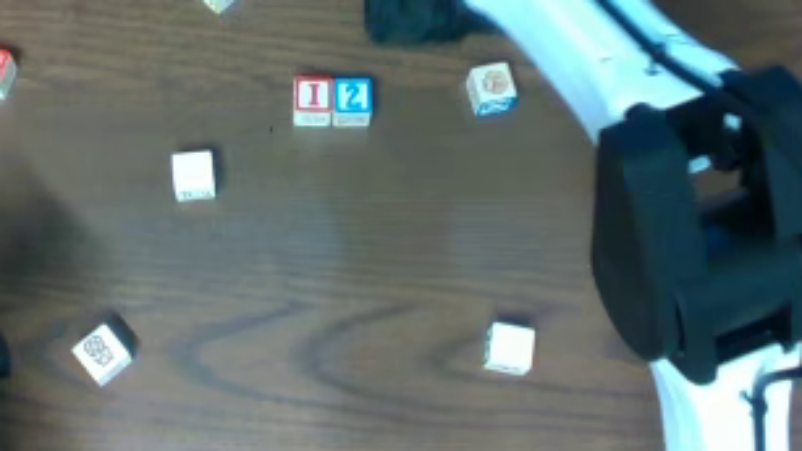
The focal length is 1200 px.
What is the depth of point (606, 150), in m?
0.53
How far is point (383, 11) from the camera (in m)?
0.85
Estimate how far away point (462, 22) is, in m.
0.85
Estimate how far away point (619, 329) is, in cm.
59.1
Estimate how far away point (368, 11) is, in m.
0.85
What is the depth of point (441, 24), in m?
0.83
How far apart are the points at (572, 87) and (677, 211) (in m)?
0.10
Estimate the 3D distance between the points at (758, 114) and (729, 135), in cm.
3.7
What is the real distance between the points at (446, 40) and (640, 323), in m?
0.35
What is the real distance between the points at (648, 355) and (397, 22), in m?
0.35
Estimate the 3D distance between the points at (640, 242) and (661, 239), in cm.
0.9
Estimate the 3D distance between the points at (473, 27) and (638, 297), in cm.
33.3
